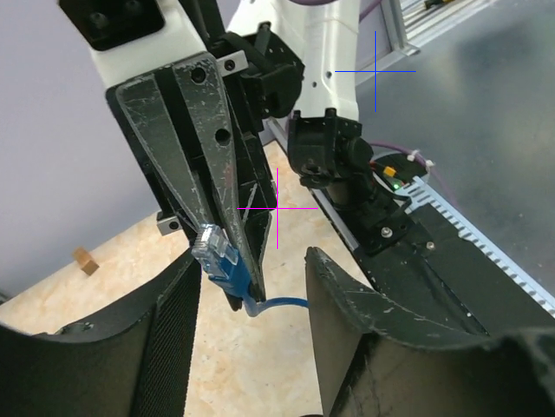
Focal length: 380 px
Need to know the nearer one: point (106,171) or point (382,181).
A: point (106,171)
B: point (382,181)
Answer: B: point (382,181)
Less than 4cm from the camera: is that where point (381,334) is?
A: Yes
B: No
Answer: B: No
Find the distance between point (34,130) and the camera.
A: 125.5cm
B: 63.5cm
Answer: B: 63.5cm
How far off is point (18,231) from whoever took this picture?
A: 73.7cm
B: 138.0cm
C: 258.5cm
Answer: A: 73.7cm
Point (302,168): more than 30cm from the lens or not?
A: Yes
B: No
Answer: A: Yes
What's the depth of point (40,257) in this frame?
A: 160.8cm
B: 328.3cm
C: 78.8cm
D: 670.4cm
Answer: C: 78.8cm
